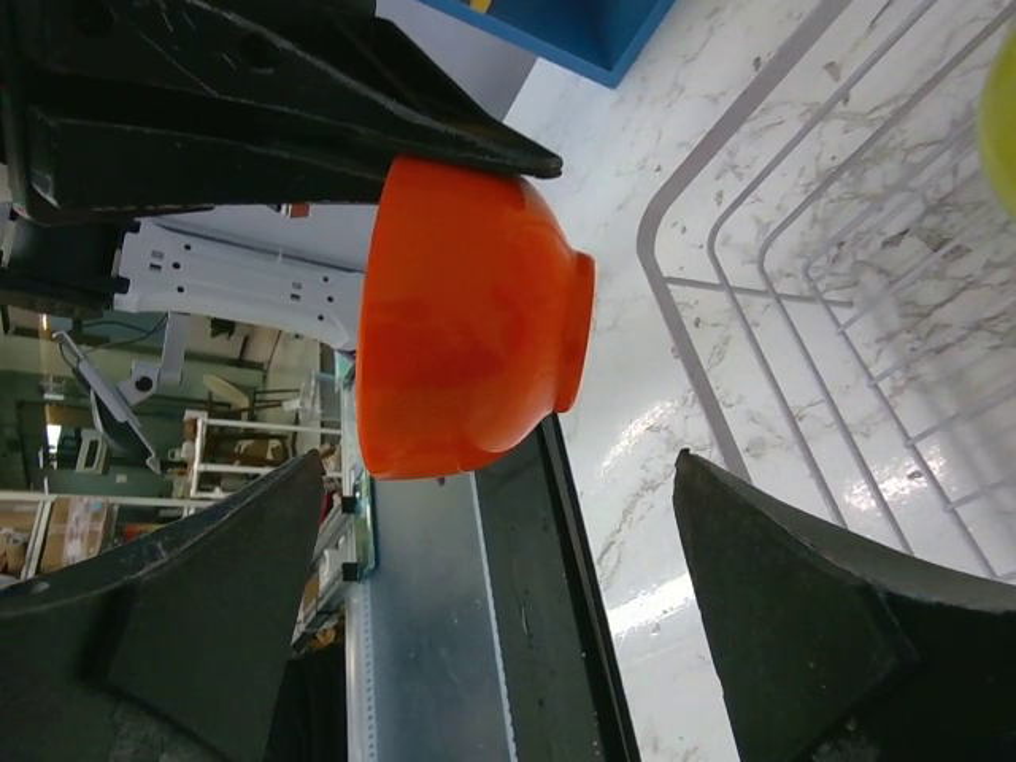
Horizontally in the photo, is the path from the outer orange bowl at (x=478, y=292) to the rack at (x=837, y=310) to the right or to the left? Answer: right
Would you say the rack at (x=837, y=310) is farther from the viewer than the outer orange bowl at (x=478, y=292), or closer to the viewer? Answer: farther
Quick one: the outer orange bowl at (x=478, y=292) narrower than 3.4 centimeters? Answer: No
